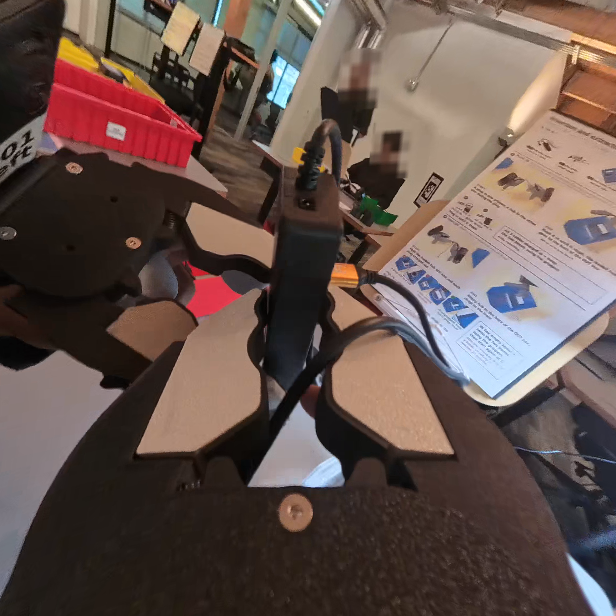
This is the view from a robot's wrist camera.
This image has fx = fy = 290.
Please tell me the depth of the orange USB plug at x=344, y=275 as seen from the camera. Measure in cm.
14.4 cm
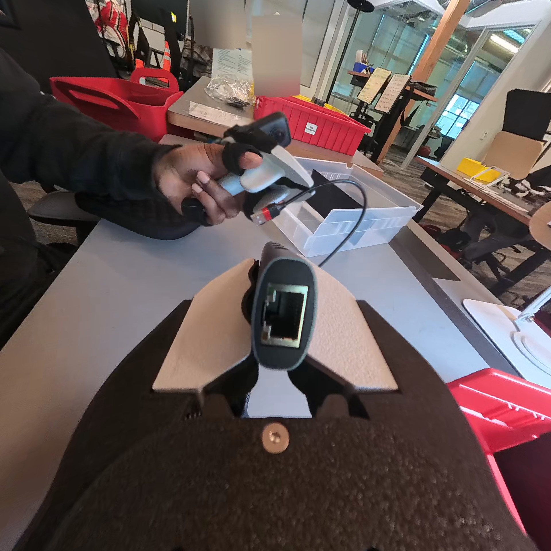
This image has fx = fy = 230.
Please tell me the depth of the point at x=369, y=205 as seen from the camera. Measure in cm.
57.5 cm
